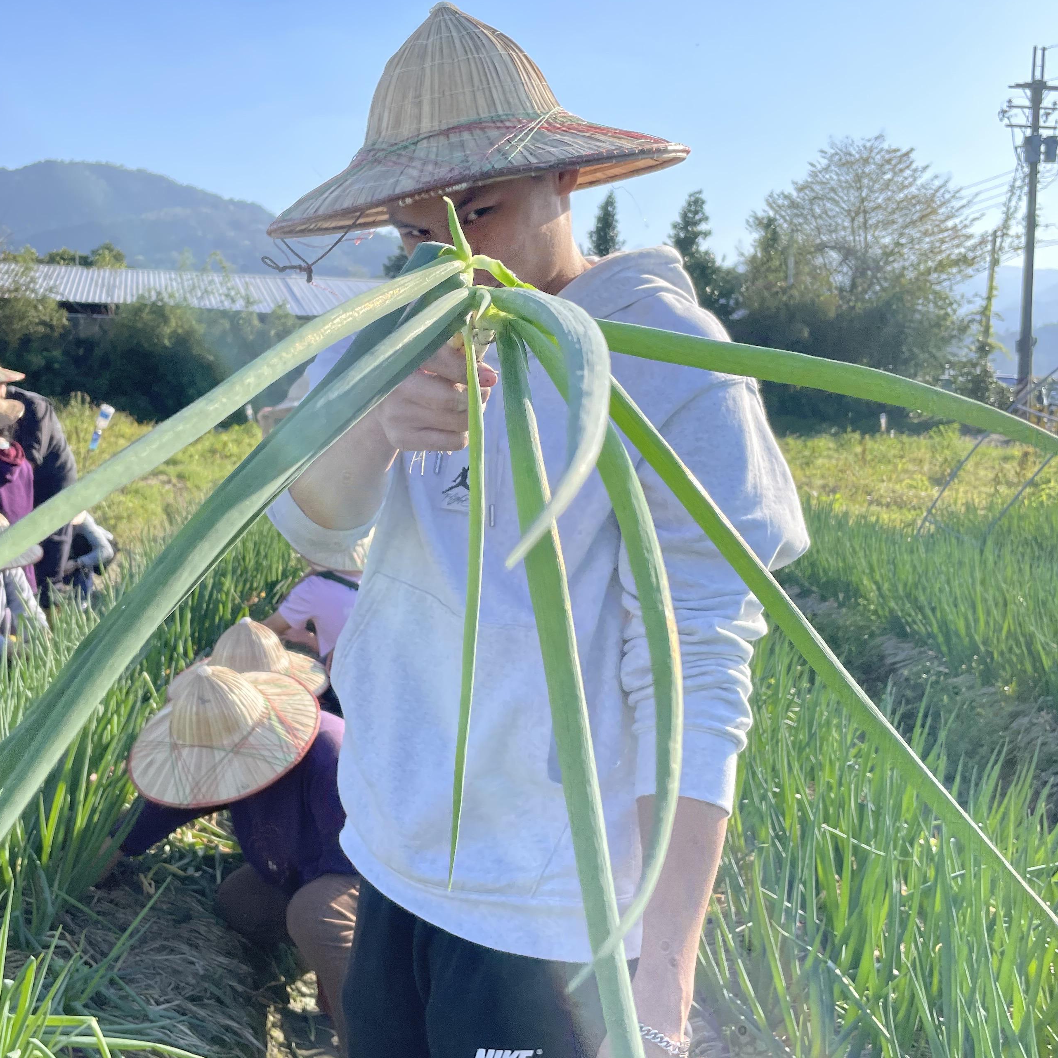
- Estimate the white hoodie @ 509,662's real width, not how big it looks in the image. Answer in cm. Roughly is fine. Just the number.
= 55
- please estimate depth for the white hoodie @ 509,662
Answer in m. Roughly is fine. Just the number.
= 1.45
